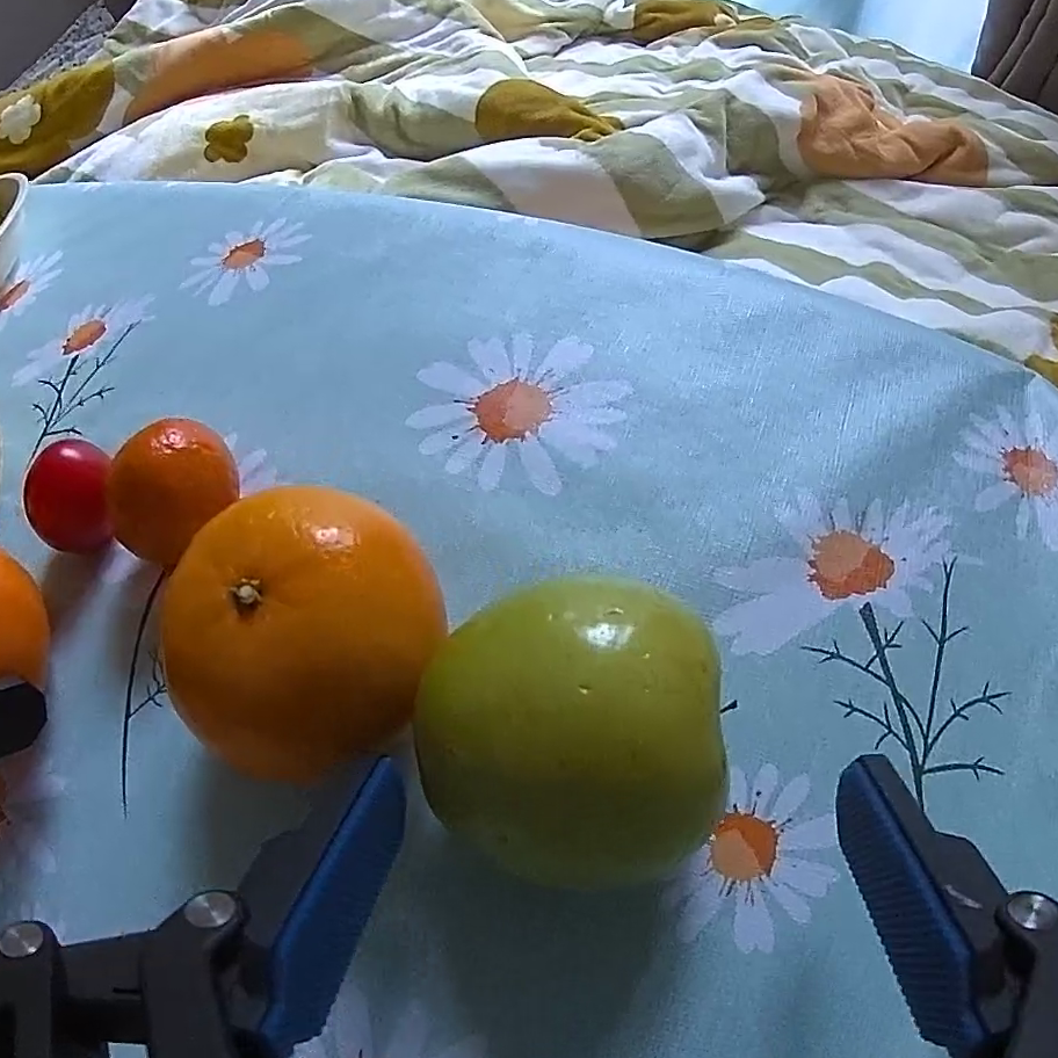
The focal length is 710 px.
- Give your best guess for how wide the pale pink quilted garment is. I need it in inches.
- not in frame
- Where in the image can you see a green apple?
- [574, 731]
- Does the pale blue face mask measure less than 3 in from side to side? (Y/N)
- no pale blue face mask in this image
